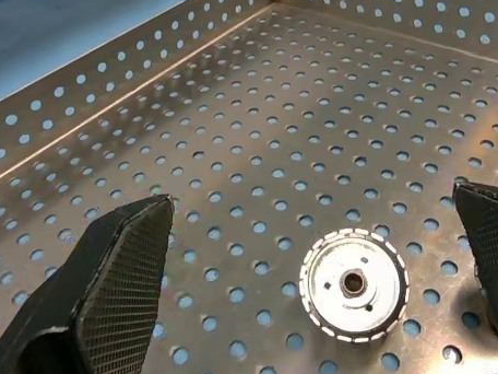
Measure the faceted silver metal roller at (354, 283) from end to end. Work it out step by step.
Physical size ≈ 4.0 cm
Opposite edges: (354, 229), (354, 341)
Size in pixels = 341 - 229 = 112 px
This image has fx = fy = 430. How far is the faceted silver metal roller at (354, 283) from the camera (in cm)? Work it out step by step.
Distance from the camera = focal length · physical size / size in pixels = 430 · 4.0 / 112 = 15.4 cm
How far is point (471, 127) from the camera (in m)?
0.242
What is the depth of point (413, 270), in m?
0.186
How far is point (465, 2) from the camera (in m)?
0.271
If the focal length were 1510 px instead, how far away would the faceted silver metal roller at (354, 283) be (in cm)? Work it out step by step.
Distance from the camera = focal length · physical size / size in pixels = 1510 · 4.0 / 112 = 53.9 cm
